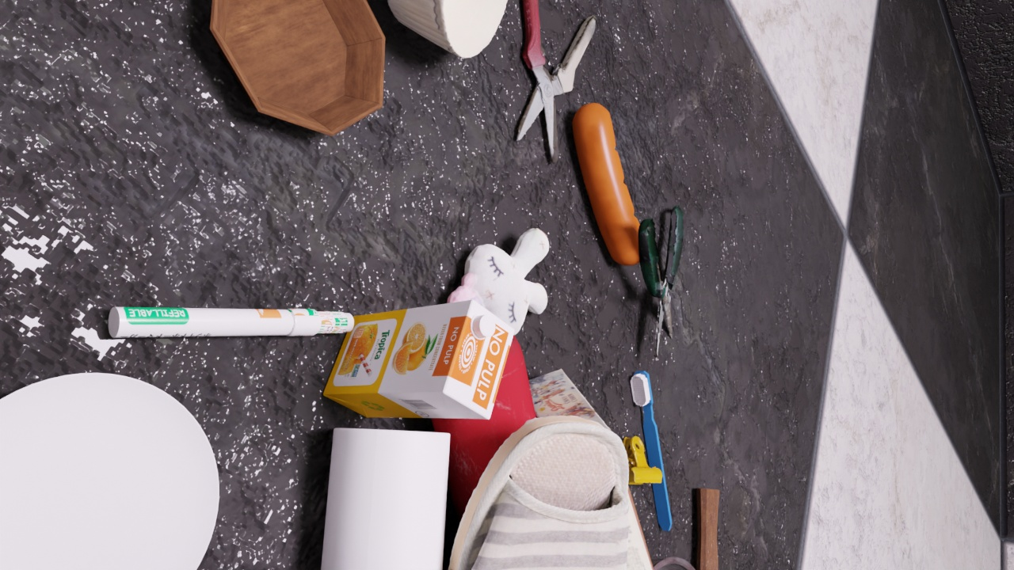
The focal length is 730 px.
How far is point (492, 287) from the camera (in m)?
0.566
